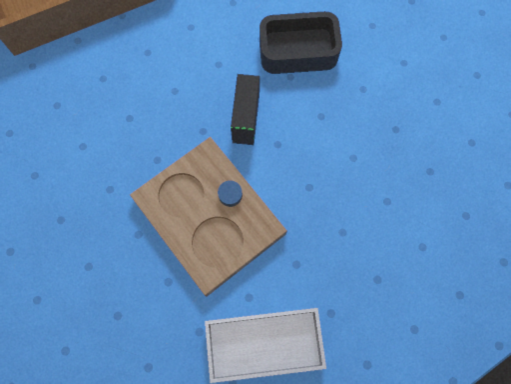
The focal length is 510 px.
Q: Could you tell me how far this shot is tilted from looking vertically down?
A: Around 16°
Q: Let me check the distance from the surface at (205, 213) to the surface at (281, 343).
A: Around 12.2 cm
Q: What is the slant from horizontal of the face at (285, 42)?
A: Around 0°
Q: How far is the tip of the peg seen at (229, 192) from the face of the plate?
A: Around 1.0 cm
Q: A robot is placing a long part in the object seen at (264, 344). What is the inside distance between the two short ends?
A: Around 8.4 cm
